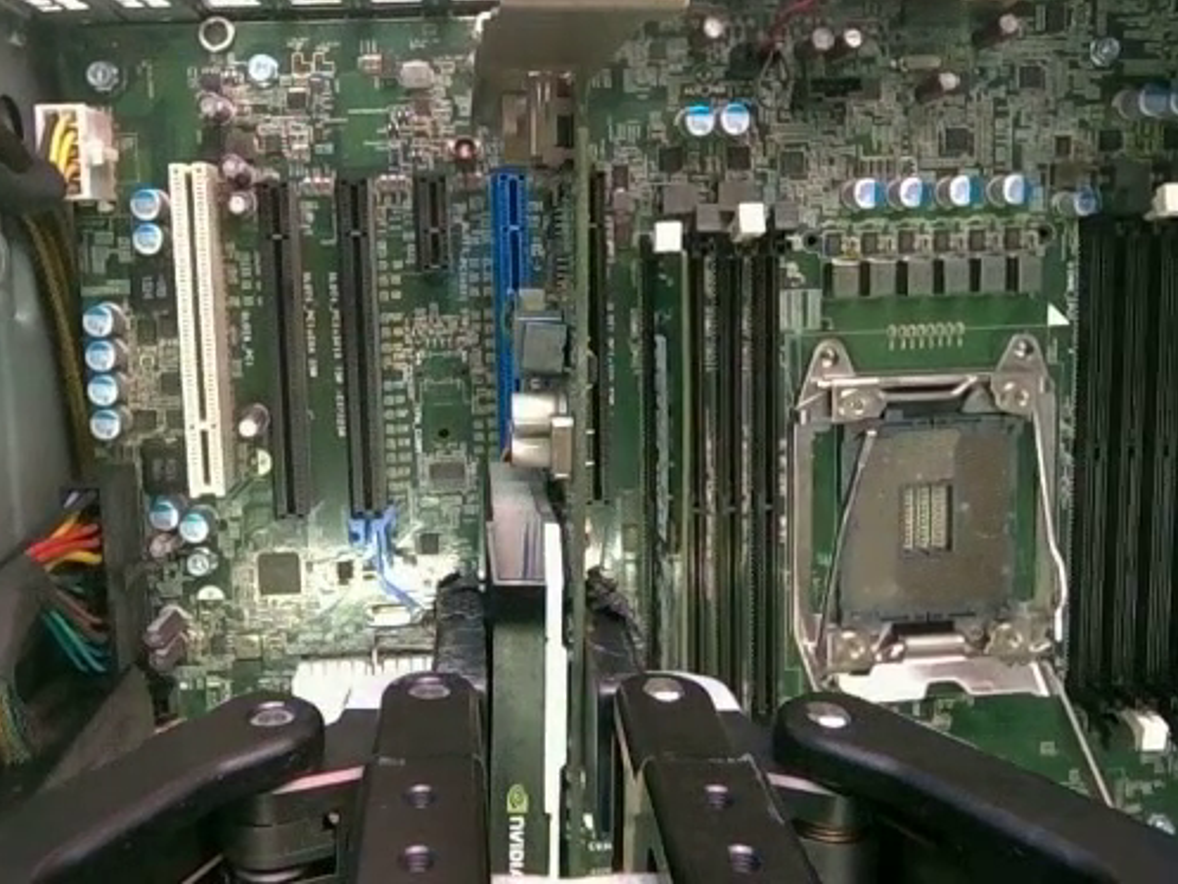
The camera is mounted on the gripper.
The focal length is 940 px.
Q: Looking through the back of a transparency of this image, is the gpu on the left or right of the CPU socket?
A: right
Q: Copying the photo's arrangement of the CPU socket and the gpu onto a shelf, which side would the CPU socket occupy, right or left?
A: right
